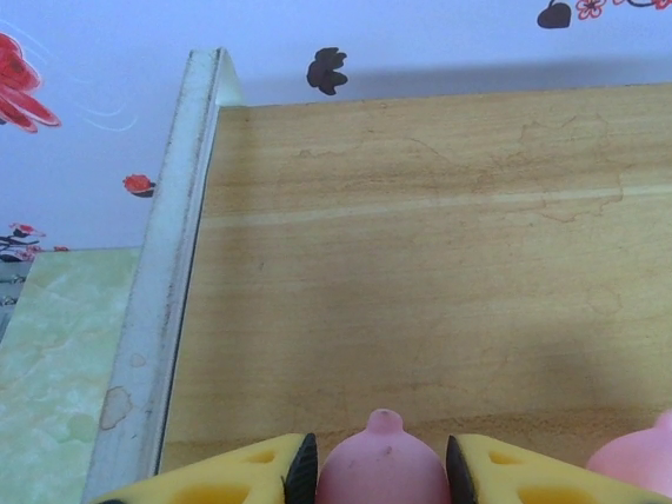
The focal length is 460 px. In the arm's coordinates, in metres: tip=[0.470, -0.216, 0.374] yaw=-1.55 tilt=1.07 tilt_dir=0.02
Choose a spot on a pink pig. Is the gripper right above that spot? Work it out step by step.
Pink pig: at (381, 501)
Where the gripper would land: (381, 426)
Offset right in the image ≈ 0.000 m
Offset up in the image ≈ -0.015 m
Image right, in the arm's axes = (cos(yaw), sin(yaw)) = (cos(-1.55), sin(-1.55)) = (0.021, -1.000)
Image up, in the arm's axes = (-sin(yaw), cos(yaw)) = (1.000, 0.021)
Move = offset right · image right + offset up · image up = 0.000 · (0.021, -1.000) + (-0.015) · (1.000, 0.021) = (-0.015, 0.000) m
New position = tip + move = (0.470, -0.216) + (-0.015, 0.000) = (0.455, -0.216) m
Length of the move = √((-0.015)² + 0.000²) = 0.015 m
Lined up (within 0.02 m)? 0.015 < 0.02, so yes
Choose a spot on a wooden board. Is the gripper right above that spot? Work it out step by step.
Wooden board: at (471, 236)
Where the gripper would land: (381, 426)
Offset right in the image ≈ 0.027 m
Offset up in the image ≈ 0.064 m
Image right, in the arm's axes = (cos(yaw), sin(yaw)) = (cos(-1.55), sin(-1.55)) = (0.021, -1.000)
Image up, in the arm's axes = (-sin(yaw), cos(yaw)) = (1.000, 0.021)
Move = offset right · image right + offset up · image up = 0.027 · (0.021, -1.000) + 0.064 · (1.000, 0.021) = (0.065, -0.026) m
New position = tip + move = (0.470, -0.216) + (0.065, -0.026) = (0.535, -0.242) m
Length of the move = √(0.065² + (-0.026)²) = 0.070 m
Lined up (within 0.02 m)? 0.070 ≥ 0.02, so no
